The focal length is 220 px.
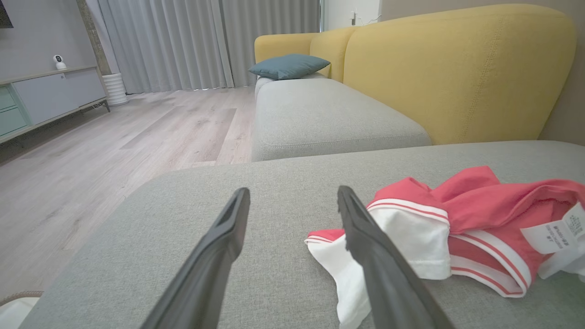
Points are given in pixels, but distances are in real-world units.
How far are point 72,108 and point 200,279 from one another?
291.1 centimetres

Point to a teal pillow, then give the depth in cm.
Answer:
[289,66], 162.6 cm

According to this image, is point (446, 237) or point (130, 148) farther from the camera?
point (130, 148)

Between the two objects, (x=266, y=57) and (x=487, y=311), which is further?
(x=266, y=57)

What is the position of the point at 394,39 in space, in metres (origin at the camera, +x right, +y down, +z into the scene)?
(0.435, -0.574, 0.929)

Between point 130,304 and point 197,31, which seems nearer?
point 130,304

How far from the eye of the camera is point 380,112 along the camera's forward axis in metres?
0.79

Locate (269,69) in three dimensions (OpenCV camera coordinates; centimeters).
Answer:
(-16.5, -77.9, 164.3)

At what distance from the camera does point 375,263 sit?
0.07 meters

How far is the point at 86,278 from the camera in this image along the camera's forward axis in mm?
253

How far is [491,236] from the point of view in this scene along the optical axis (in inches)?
8.18

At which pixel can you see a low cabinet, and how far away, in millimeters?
(43,98), 1713 millimeters

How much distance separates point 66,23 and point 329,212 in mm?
3680

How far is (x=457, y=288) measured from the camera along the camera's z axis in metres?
0.21

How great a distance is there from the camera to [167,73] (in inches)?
133.72

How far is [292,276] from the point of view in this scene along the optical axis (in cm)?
23.5

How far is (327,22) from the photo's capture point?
2841 millimetres

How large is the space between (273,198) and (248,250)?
0.10m

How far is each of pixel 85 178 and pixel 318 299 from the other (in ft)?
5.09
